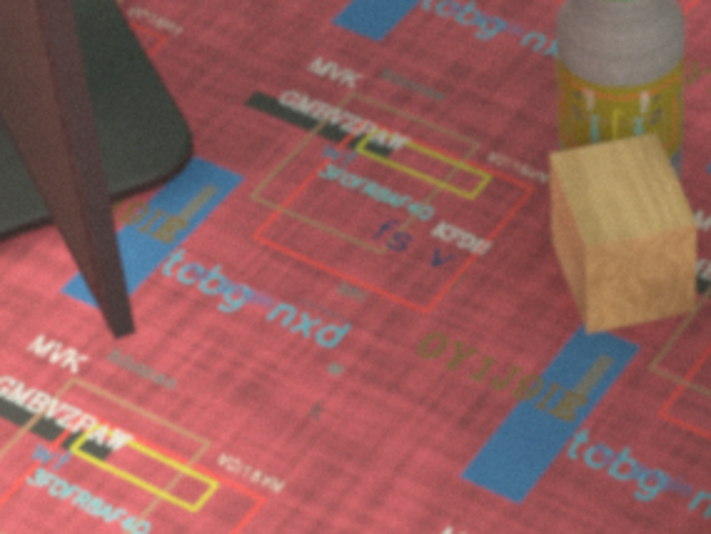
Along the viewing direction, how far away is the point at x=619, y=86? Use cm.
101.4 cm

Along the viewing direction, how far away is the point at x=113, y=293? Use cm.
87.6 cm

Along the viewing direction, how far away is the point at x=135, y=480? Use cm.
98.5 cm

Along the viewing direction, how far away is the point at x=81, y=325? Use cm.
104.4 cm

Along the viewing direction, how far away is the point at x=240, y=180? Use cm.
109.6 cm

